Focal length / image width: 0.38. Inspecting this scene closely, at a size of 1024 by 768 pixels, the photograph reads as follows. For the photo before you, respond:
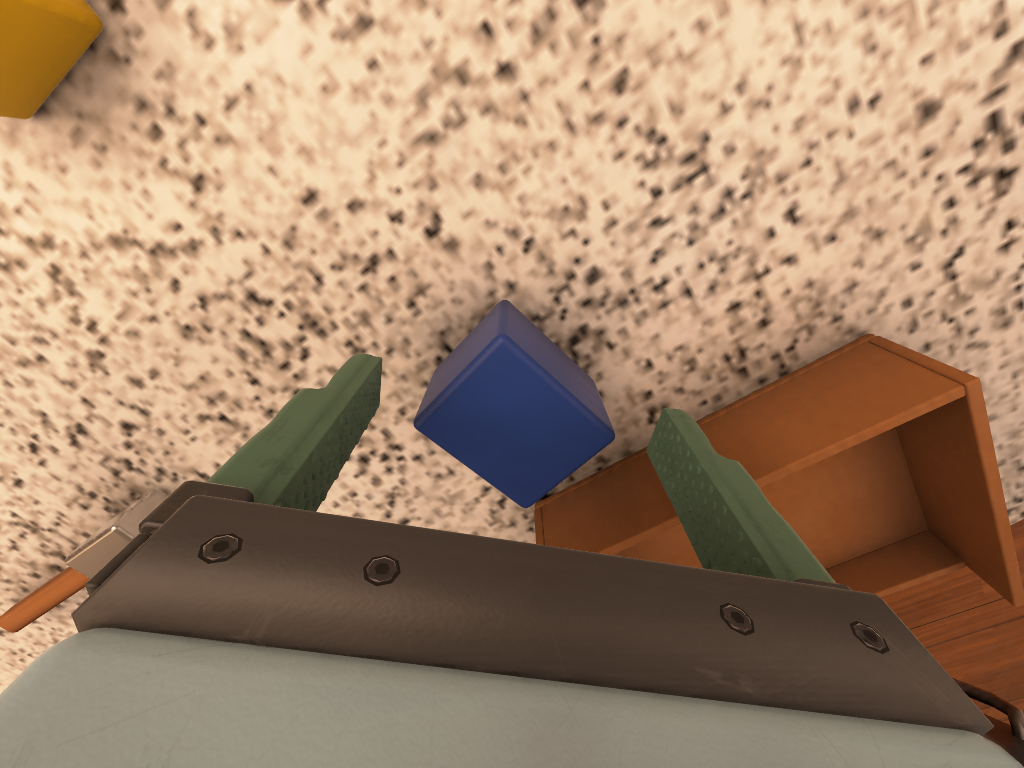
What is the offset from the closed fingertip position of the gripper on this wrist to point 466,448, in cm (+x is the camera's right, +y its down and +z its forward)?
(-2.0, 1.6, 0.3)

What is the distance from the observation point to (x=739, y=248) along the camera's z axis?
0.172m

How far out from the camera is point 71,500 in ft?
0.762

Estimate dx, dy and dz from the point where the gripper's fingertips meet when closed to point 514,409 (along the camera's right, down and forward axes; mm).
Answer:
(-3, 1, -4)

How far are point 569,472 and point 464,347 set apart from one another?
0.214ft

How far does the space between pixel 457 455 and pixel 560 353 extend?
0.063 m

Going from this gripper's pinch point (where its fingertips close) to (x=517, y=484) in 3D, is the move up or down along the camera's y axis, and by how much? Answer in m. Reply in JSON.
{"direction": "down", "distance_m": 0.031}

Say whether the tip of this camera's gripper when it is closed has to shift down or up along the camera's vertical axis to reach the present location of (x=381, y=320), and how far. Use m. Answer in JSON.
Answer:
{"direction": "up", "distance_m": 0.036}

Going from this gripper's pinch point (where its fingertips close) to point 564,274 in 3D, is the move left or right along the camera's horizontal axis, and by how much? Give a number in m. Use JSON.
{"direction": "right", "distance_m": 0.019}

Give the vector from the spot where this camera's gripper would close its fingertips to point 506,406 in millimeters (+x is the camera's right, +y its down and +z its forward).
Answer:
(-5, 0, -5)

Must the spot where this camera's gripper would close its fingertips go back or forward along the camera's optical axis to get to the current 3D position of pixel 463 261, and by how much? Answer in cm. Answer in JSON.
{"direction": "forward", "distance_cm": 2.2}

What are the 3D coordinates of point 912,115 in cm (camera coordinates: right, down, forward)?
(14.6, -9.8, 15.1)

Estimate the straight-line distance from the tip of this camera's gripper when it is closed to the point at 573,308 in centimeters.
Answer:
5.7

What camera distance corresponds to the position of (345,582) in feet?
0.174

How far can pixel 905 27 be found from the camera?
0.140 meters

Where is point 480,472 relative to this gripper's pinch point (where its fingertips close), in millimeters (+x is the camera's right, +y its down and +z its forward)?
(-16, 26, 8)

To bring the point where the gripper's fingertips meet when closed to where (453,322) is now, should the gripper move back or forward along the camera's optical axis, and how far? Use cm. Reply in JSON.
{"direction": "forward", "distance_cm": 3.4}

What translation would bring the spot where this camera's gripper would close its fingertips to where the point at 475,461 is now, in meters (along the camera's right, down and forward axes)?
(-0.017, 0.021, 0.006)

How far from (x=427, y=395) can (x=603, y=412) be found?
0.070m

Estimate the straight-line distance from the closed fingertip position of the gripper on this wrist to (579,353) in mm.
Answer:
54
